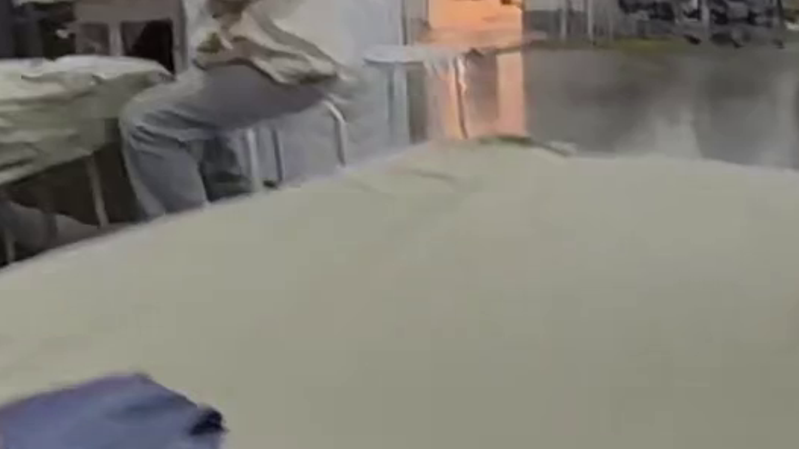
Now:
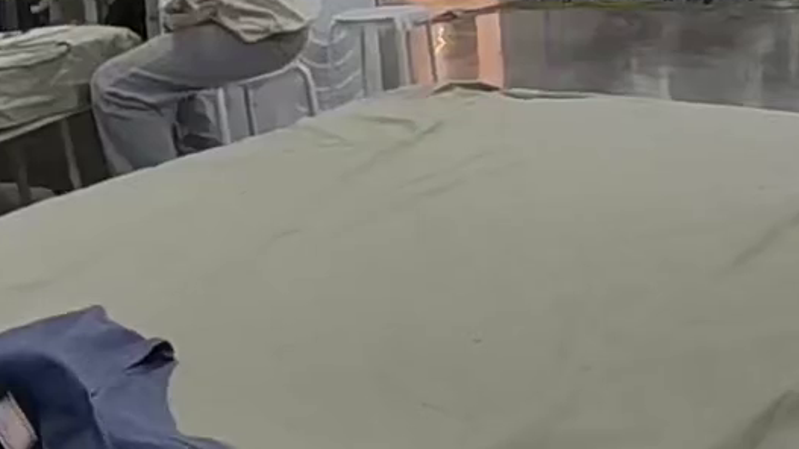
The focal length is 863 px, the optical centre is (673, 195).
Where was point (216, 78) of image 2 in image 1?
[245, 116]
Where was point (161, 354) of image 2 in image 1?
[210, 421]
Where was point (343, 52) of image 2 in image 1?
[370, 90]
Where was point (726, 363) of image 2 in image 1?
[788, 447]
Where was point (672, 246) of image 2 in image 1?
[724, 320]
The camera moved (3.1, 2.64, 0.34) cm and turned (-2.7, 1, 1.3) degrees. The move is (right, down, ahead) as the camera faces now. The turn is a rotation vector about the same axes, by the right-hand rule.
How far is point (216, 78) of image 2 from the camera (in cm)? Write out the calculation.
In image 1: (245, 116)
Lens distortion: too large to triangulate
Depth ≈ 161.5 cm
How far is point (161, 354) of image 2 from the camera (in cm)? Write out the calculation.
In image 1: (210, 421)
Lens distortion: too large to triangulate
Depth ≈ 49.3 cm
